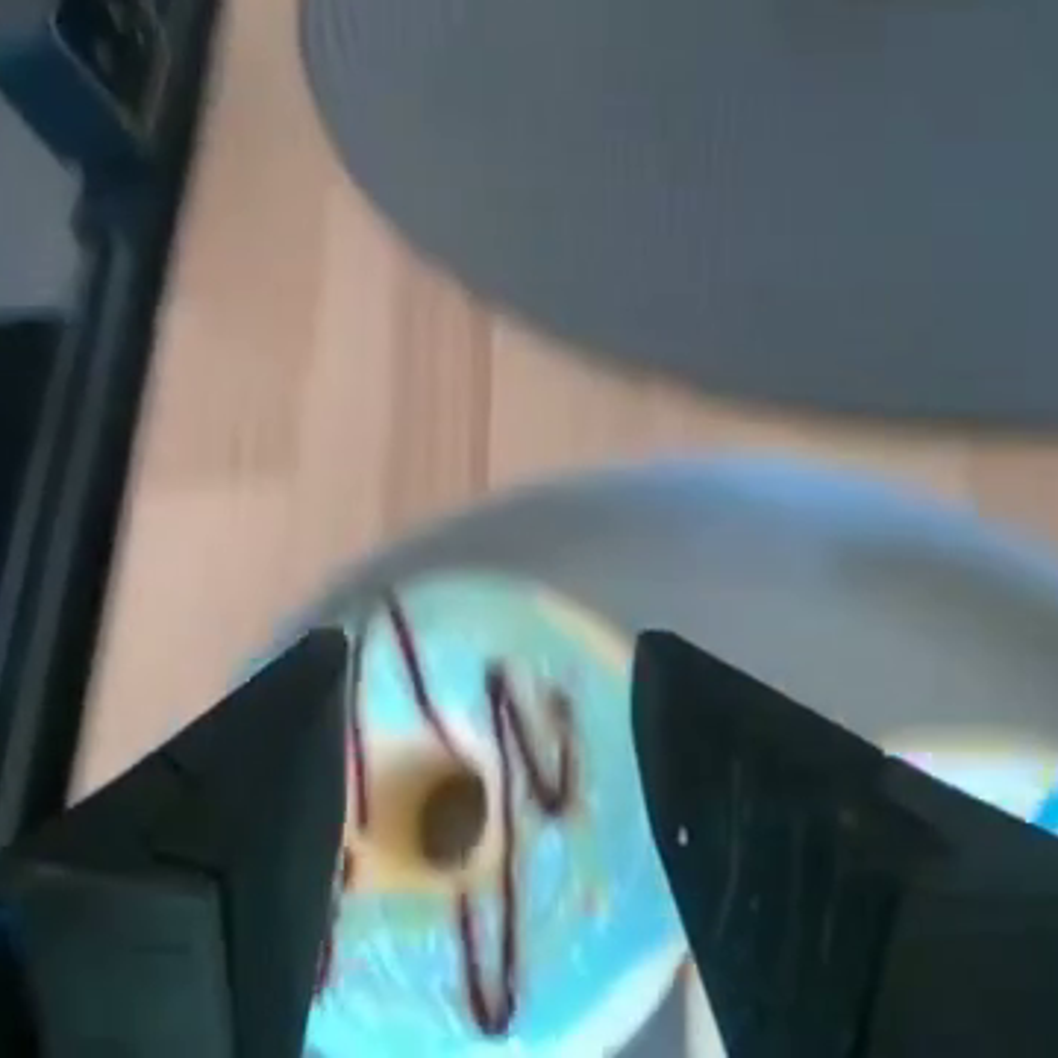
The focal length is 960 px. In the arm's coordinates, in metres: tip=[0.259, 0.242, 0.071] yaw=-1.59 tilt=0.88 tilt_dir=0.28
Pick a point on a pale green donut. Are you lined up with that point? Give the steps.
Pale green donut: pixel (445, 794)
Going straight down, the gripper lands at: (573, 766)
Gap right in the image ≈ -0.020 m
Gap up in the image ≈ -0.003 m
Image right, in the arm's axes = (cos(yaw), sin(yaw)) = (cos(-1.59), sin(-1.59)) = (-0.019, -1.000)
Image up, in the arm's axes = (-sin(yaw), cos(yaw)) = (1.000, -0.019)
Move = gap right × image right + gap up × image up = -0.020 × (-0.019, -1.000) + (-0.003) × (1.000, -0.019) = (-0.003, 0.020) m
New position = tip + move = (0.259, 0.242) + (-0.003, 0.020) = (0.256, 0.262) m
Distance to move = √((-0.003)² + 0.020²) = 0.02022 m
Lined up (within 0.02 m)? 0.02022 ≥ 0.02, so no
